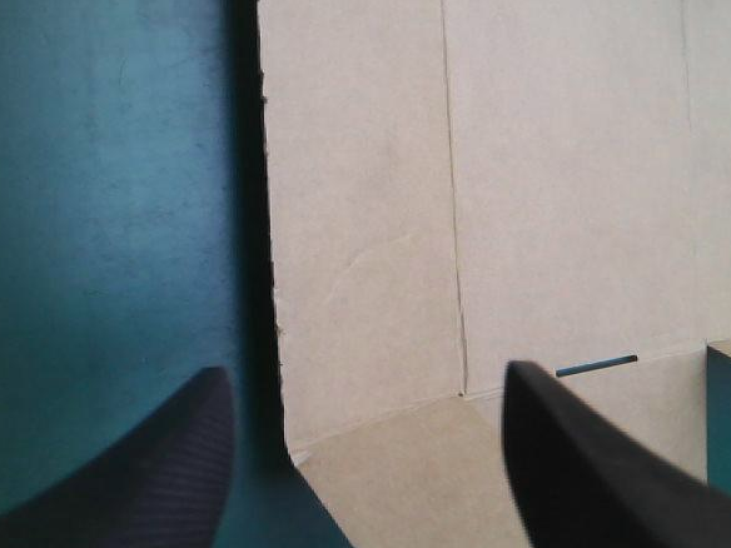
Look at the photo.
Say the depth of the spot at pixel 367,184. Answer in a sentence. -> By my estimate, the spot at pixel 367,184 is 26.9 cm from the camera.
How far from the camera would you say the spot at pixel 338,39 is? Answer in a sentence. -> The distance between the lens and the spot at pixel 338,39 is 25.8 cm.
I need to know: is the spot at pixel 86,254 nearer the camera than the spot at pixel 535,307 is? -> yes
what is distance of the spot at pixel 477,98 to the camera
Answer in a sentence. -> From the lens, the spot at pixel 477,98 is about 29.5 cm away.
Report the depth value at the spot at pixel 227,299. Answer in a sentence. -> The spot at pixel 227,299 lies at roughly 24.3 cm from the camera.
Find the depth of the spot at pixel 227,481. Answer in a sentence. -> Seen from the camera, the spot at pixel 227,481 lies at a depth of 11.6 cm.
